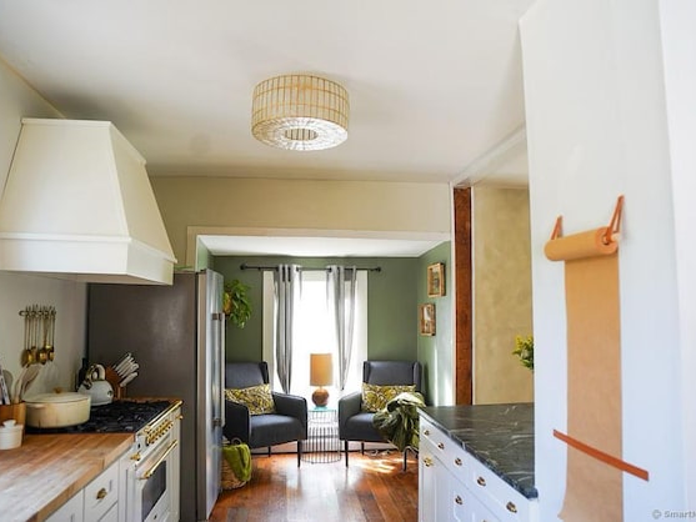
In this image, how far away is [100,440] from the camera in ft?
8.28

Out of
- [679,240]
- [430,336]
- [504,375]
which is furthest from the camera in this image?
[430,336]

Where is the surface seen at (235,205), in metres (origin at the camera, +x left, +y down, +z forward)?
(0.90, -0.45, 4.59)

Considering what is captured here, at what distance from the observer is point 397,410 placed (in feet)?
16.4

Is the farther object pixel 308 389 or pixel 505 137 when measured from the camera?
pixel 308 389

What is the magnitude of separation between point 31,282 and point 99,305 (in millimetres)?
937

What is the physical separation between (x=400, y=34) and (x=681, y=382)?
5.50ft

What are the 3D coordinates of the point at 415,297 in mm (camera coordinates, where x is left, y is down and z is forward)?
(-786, 428, 6586)

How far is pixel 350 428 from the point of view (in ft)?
18.0

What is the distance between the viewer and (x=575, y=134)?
1.61m

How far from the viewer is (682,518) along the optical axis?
1139mm

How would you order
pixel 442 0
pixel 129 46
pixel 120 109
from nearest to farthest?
pixel 442 0
pixel 129 46
pixel 120 109

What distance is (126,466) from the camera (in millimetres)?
2582

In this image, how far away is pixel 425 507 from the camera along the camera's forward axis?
3087 millimetres

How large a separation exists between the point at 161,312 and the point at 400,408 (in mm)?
2254

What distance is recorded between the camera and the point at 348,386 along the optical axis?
651 centimetres

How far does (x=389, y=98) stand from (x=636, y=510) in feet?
7.29

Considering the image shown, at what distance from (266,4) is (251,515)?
3459 millimetres

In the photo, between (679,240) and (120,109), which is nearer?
(679,240)

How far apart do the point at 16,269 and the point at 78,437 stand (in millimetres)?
789

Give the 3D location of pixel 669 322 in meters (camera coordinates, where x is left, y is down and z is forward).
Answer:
(-0.68, 0.13, 1.18)

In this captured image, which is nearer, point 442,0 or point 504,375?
point 442,0

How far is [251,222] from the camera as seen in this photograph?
15.0ft
